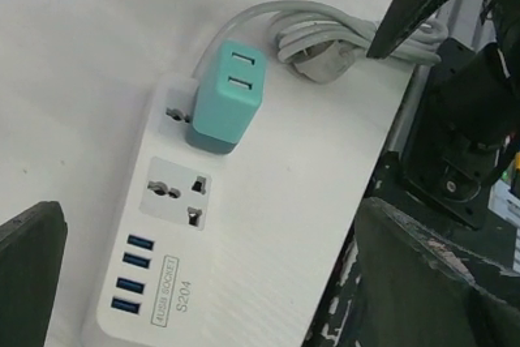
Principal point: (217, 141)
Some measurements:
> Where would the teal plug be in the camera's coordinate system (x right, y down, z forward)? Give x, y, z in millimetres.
[8, -30, 278]
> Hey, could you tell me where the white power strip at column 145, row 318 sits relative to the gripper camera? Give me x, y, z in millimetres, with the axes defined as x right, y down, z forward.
[-31, 77, 244]
